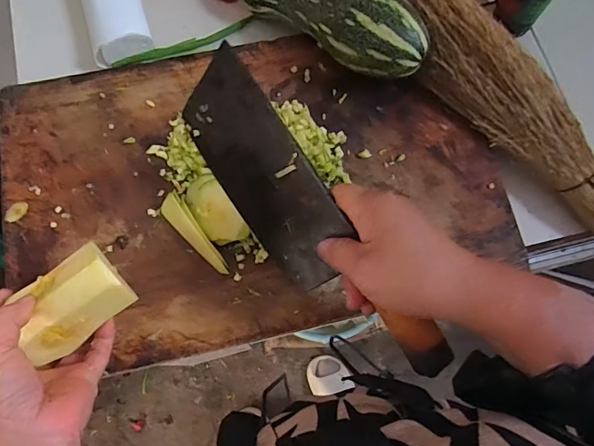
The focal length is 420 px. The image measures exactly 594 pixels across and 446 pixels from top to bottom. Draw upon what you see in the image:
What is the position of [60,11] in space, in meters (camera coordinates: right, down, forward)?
(-0.279, -0.248, 0.510)

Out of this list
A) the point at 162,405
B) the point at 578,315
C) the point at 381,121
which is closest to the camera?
the point at 578,315

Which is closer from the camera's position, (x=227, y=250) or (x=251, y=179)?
(x=251, y=179)

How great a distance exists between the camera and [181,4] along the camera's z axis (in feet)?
1.710

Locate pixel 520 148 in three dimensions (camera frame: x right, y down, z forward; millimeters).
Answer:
(216, -71, 420)

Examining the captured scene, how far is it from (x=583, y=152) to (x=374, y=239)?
26.7cm

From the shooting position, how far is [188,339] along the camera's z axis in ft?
1.232

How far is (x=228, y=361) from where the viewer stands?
1.173m

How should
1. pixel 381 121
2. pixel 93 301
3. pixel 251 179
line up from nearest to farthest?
1. pixel 93 301
2. pixel 251 179
3. pixel 381 121

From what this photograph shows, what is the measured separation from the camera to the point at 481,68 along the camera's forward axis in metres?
0.409

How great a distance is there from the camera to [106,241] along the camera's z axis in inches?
15.61

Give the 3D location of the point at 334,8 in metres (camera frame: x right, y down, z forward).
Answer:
(0.035, -0.202, 0.415)

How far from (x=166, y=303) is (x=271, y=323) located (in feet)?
0.325

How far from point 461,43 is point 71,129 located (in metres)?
0.389

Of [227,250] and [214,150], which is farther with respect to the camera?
[227,250]

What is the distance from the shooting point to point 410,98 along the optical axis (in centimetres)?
44.9

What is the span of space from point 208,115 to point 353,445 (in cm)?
26.8

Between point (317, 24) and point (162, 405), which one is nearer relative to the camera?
point (317, 24)

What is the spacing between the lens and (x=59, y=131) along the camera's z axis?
1.412ft

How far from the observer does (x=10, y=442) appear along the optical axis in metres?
0.231

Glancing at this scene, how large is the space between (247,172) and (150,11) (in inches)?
11.92

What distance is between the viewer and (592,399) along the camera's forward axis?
224 millimetres

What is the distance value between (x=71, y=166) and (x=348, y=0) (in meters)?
0.309
